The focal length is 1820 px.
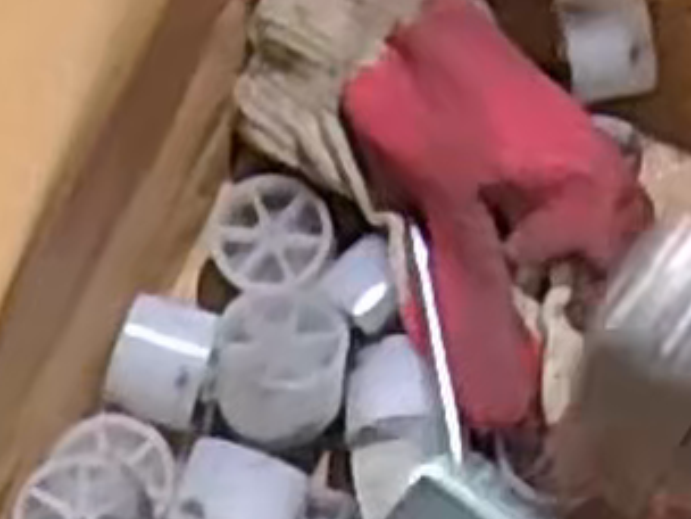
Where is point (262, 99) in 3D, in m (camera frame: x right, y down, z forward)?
(-0.024, -0.047, 0.544)

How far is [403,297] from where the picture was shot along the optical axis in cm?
50.4

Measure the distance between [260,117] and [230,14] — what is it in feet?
0.10

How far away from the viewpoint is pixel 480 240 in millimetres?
494

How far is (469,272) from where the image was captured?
19.51 inches

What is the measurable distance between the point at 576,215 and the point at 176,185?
0.12 metres

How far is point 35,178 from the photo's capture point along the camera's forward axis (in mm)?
424

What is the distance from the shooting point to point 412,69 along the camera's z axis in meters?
0.51

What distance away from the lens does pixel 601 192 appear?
48.4 cm

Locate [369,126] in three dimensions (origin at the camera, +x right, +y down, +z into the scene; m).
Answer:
(0.007, -0.037, 0.509)

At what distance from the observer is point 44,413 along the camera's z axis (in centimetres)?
50.0

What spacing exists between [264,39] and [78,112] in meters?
0.12

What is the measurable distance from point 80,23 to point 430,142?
0.353 ft

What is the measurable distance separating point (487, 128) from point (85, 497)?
146mm

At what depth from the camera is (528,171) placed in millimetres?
489

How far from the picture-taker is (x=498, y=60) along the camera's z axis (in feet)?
1.69

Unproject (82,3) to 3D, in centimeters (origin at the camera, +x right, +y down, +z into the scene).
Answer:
(-6.1, -6.0, 43.8)
